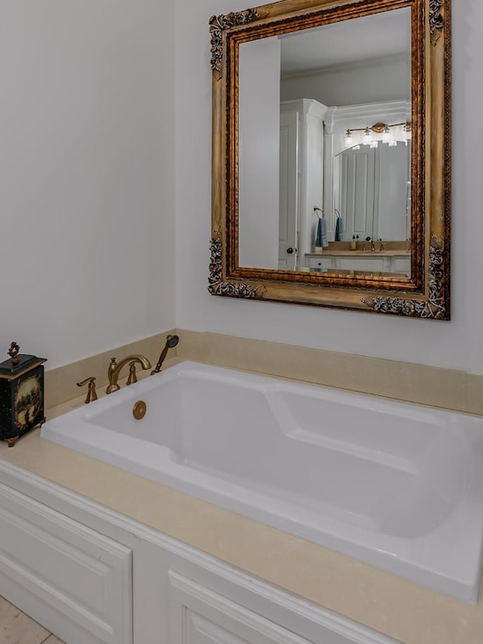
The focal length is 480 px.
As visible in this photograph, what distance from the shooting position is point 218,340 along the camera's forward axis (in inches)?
91.4

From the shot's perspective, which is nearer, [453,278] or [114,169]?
[453,278]

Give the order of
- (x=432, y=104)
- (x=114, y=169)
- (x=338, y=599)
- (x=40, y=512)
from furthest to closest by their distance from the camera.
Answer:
(x=114, y=169) > (x=432, y=104) > (x=40, y=512) > (x=338, y=599)

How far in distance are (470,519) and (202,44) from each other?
219 cm

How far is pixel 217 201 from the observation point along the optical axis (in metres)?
2.21

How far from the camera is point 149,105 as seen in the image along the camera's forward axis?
2.17 meters

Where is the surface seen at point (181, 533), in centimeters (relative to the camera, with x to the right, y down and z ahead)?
(-14, 49, 114)

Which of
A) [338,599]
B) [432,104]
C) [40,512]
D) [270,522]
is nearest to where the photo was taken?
[338,599]

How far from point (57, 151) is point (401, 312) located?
1.43m

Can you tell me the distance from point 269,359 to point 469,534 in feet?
3.93

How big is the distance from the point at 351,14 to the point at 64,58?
111cm

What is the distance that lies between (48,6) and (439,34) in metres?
1.40

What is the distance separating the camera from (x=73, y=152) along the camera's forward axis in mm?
1837

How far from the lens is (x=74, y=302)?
1.93 metres

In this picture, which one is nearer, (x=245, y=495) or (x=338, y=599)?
(x=338, y=599)

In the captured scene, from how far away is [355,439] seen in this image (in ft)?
6.05

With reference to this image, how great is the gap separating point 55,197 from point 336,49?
124cm

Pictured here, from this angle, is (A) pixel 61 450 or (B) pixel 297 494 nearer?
(A) pixel 61 450

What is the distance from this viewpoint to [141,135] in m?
2.15

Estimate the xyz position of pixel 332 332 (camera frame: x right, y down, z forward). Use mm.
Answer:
(385, 44, 2017)

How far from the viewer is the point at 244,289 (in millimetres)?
2183

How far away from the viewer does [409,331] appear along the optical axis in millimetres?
1841

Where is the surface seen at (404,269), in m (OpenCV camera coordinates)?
(0.61, -0.20, 1.79)
